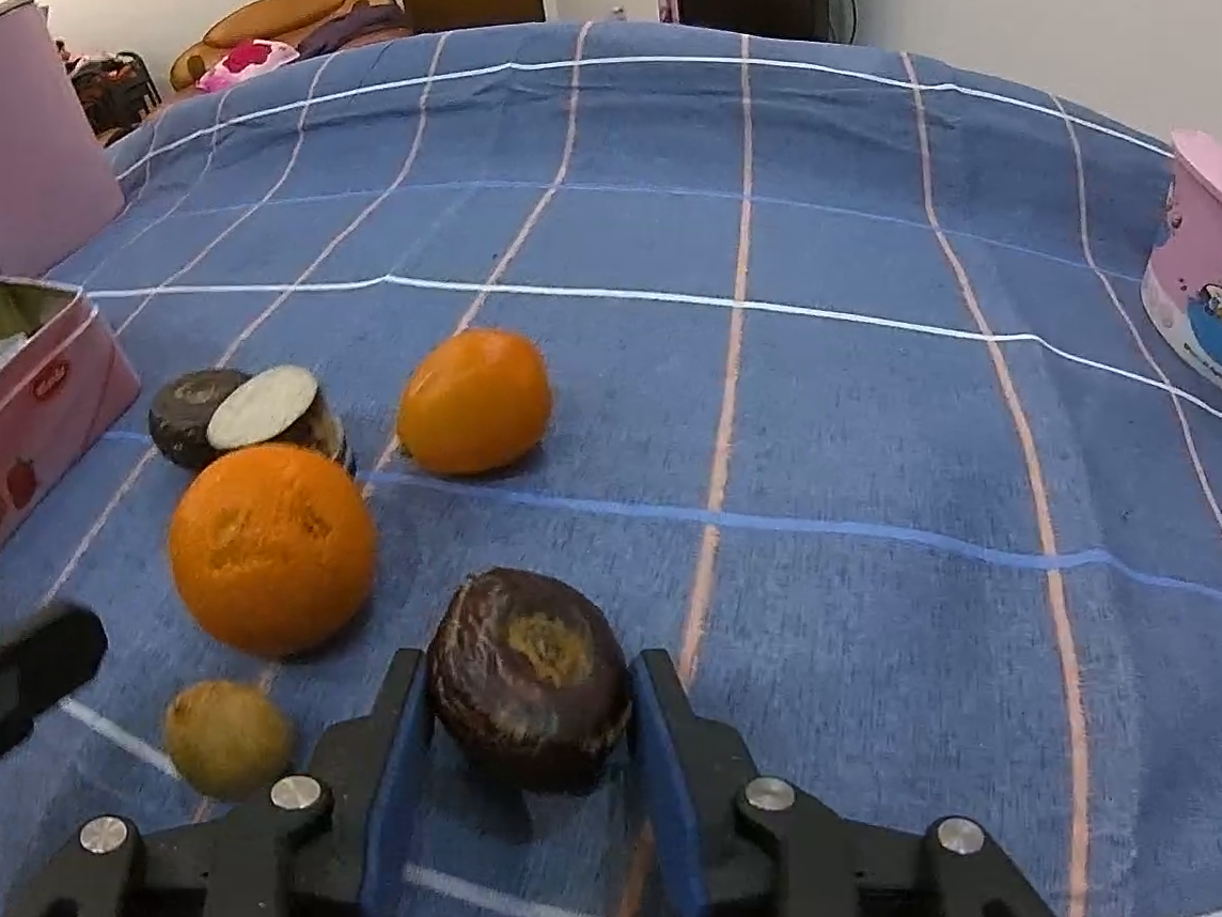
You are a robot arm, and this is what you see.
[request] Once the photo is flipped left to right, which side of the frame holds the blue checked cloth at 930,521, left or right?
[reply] Left.
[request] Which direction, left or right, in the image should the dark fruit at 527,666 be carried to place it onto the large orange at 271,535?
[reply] Left.
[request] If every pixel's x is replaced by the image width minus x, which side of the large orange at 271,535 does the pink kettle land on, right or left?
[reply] Right.
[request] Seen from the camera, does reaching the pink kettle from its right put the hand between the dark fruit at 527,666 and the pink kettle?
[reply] Yes.
